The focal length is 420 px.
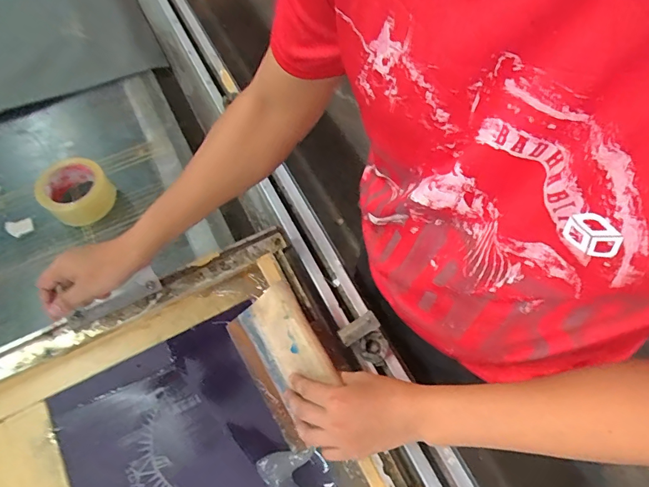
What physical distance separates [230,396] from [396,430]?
0.23m

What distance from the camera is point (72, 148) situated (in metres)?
0.75

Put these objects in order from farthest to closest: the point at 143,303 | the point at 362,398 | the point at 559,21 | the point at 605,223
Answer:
the point at 143,303, the point at 362,398, the point at 605,223, the point at 559,21

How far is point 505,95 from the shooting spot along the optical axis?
0.769ft

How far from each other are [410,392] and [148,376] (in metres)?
0.34

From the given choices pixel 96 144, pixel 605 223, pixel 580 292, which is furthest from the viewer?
pixel 96 144

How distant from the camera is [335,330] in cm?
57.5

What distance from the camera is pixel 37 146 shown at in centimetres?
74.9

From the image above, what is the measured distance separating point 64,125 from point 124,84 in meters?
0.13

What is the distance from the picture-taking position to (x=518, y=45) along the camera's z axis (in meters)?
0.21

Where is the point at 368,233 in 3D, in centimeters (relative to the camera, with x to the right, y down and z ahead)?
(4.9, -1.1, 46.4)

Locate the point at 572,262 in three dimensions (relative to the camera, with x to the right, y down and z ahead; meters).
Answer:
(0.152, 0.011, 0.255)

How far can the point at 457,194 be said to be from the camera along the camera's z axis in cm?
29.0

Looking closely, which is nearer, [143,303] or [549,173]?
[549,173]

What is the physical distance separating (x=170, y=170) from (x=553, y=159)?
2.140 feet

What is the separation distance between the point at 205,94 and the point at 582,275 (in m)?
0.74

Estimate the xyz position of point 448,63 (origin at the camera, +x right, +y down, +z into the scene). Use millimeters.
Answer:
(72, -105, 242)

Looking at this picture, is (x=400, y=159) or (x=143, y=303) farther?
(x=143, y=303)

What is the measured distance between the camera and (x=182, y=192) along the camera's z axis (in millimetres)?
468

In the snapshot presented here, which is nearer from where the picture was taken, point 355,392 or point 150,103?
point 355,392

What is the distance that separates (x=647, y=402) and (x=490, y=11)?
0.29 m

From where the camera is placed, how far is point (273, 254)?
0.59 metres

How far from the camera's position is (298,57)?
0.35m
